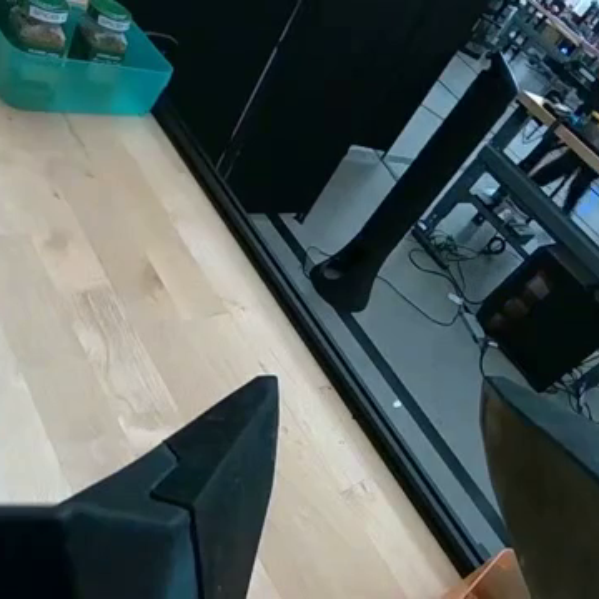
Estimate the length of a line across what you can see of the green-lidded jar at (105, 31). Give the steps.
Real size ≈ 4.8 cm
Endpoints: (78, 26), (125, 35)
Size in pixels = √((125 - 78)² + (35 - 26)²) = 48 px
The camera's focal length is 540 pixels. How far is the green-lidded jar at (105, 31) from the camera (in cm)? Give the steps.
Depth = focal length × real size / size in pixels = 540 × 4.8 / 48 = 54.0 cm
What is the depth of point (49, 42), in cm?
53.9
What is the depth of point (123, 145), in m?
0.60
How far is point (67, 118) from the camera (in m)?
0.58
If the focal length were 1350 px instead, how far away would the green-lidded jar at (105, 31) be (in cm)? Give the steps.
Depth = focal length × real size / size in pixels = 1350 × 4.8 / 48 = 135.0 cm
